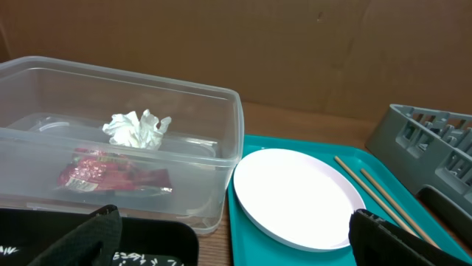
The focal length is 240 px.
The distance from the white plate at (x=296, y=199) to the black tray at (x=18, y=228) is thirty-one centimetres.
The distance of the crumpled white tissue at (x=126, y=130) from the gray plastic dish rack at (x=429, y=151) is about forty-nine centimetres.
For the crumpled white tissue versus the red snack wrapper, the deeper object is the crumpled white tissue.
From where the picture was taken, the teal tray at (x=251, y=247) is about twenty-seven centimetres away.
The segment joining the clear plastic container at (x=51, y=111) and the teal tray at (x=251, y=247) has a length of thirty-seven centimetres.
